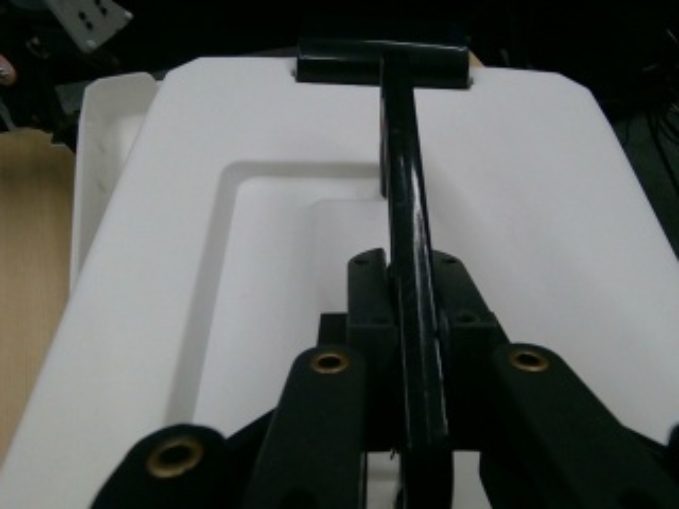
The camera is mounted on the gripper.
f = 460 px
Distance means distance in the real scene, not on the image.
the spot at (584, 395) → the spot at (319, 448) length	1.4 inches
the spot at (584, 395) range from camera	2.4 inches
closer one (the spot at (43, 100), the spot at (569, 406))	the spot at (569, 406)
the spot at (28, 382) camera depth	14.0 inches
